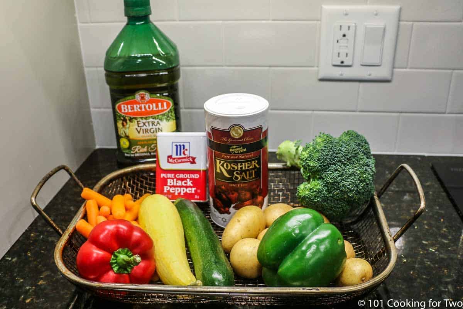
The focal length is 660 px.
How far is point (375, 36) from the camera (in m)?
0.94
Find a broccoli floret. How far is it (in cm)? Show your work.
Position in the image: (336, 174)
Edge pixels: (325, 215), (349, 130)
Size in the image = √((349 - 325)² + (215 - 130)²) = 88 px
Physical size ≈ 11.1 cm
Depth = focal length · physical size / size in the image = 660 · 11.1 / 88 = 83.2 cm
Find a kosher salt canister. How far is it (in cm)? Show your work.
Position in the image: (236, 153)
Edge pixels: (224, 226), (238, 93)
Size in the image = √((238 - 224)² + (226 - 93)²) = 134 px
Physical size ≈ 16.4 cm
Depth = focal length · physical size / size in the image = 660 · 16.4 / 134 = 80.8 cm
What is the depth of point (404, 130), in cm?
101.8
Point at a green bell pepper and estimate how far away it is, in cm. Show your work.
Position in the image: (301, 251)
Edge pixels: (257, 257), (343, 243)
Size in the image = √((343 - 257)² + (257 - 243)²) = 87 px
Physical size ≈ 9.4 cm
Depth = focal length · physical size / size in the image = 660 · 9.4 / 87 = 71.3 cm
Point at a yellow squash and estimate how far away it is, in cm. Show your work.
Position in the image: (166, 240)
Edge pixels: (151, 195), (181, 285)
Size in the image = √((181 - 151)² + (285 - 195)²) = 95 px
Physical size ≈ 11.4 cm
Depth = focal length · physical size / size in the image = 660 · 11.4 / 95 = 79.2 cm
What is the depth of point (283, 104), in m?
1.01
